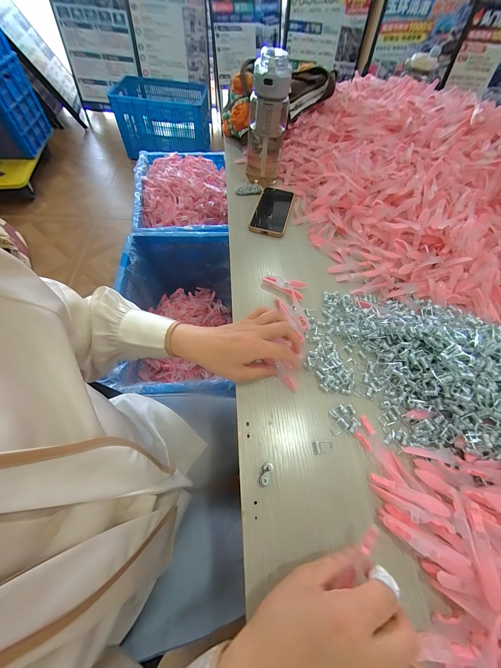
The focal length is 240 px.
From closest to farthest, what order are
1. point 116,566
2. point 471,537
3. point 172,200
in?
point 116,566
point 471,537
point 172,200

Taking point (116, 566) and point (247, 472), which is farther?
point (247, 472)

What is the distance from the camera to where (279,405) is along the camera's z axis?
320 millimetres

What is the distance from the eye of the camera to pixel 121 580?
210 millimetres

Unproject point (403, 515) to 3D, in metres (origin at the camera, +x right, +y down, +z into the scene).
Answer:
(0.168, 0.199, 0.259)

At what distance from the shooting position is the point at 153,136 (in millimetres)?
1933

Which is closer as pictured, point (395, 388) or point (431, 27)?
point (395, 388)

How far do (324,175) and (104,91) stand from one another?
2512mm

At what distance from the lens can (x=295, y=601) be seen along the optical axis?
0.616 ft

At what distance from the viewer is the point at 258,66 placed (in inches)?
16.82

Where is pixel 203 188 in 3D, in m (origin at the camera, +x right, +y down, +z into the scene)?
(-0.221, -0.677, 1.102)

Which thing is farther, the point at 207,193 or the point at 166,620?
the point at 207,193

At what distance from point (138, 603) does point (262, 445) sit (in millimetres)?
290

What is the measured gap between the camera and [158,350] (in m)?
0.321

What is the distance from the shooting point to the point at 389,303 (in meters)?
0.400

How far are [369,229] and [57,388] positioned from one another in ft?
1.800

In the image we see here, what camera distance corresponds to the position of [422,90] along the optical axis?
658mm

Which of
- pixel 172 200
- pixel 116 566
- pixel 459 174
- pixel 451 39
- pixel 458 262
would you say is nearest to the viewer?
pixel 116 566

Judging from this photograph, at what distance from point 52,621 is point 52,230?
5.764 ft

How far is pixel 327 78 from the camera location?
58.3 cm

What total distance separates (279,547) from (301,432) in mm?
118

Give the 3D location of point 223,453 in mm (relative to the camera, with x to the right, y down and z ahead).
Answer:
(-52, 232, 459)

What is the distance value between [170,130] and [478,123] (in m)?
2.159
